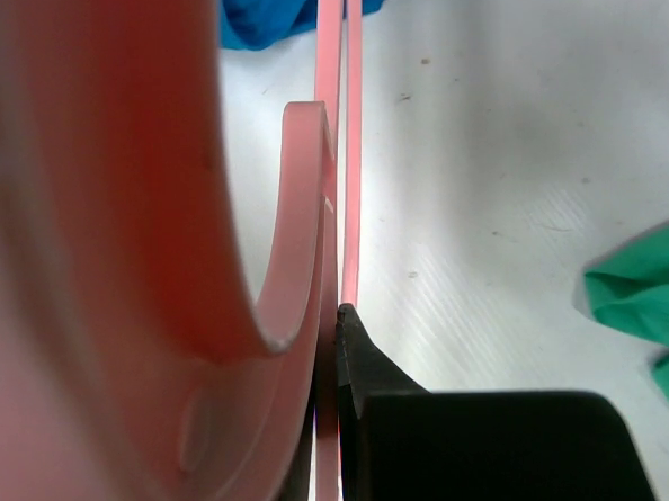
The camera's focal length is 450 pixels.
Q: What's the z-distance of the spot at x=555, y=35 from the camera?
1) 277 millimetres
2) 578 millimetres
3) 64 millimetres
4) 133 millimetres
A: 1
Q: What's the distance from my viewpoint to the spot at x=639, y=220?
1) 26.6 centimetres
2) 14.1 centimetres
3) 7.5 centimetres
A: 1
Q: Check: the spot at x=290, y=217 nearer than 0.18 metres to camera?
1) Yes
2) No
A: 1
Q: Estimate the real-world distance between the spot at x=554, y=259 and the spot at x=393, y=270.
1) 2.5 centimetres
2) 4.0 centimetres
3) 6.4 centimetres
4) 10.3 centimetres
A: 4
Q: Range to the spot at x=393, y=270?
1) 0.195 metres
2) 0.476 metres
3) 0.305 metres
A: 3
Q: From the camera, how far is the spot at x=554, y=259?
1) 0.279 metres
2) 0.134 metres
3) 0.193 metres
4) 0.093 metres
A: 1
